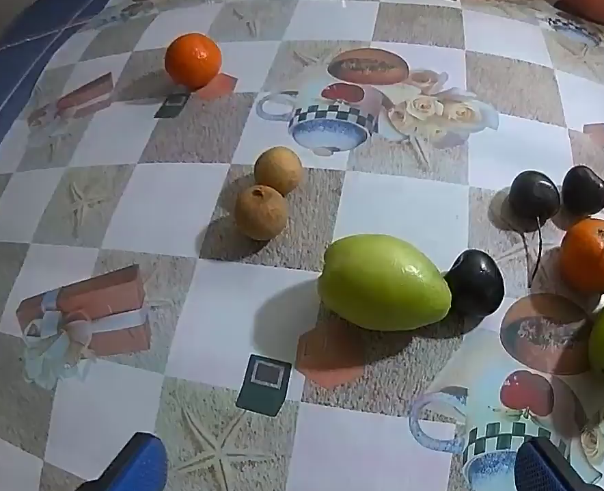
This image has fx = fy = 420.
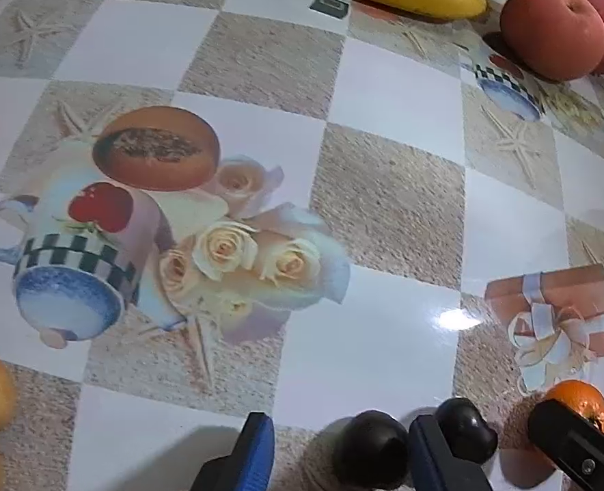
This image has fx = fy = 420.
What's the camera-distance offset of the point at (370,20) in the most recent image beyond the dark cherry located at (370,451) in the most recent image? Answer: 9.9 cm
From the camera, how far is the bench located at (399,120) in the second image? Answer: 18.5 cm
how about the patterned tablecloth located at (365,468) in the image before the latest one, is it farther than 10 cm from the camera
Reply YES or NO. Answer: YES
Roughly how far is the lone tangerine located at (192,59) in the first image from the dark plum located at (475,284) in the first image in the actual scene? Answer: 22.2 cm
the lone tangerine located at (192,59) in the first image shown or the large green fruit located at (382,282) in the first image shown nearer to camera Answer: the large green fruit
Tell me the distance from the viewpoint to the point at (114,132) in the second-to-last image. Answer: 27.4 cm
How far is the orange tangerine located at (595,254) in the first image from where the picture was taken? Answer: 15.3 cm
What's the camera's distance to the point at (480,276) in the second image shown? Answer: 16.5 cm
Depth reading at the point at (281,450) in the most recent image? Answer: 12.6 cm
